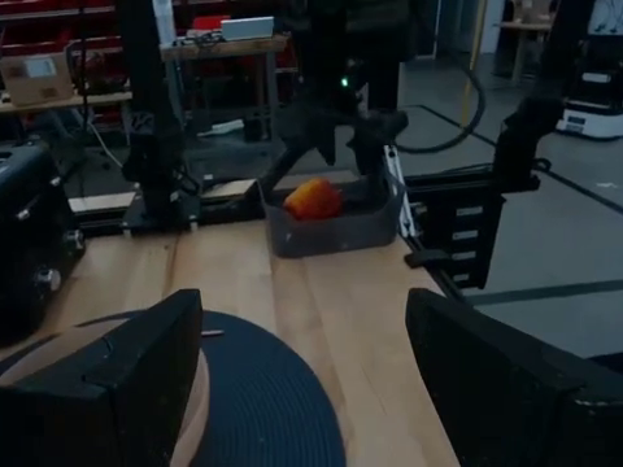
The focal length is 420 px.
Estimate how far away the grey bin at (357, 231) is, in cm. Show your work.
Physical size: about 18.6 cm
Edge pixels: (268, 227), (400, 210)
Apparent size = sqrt((400 - 268)^2 + (227 - 210)^2) = 133 px
Depth = focal length * physical size / apparent size = 420 * 18.6 / 133 = 58.7 cm
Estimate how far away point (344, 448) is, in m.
0.331
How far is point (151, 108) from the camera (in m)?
0.618
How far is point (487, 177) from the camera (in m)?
0.737
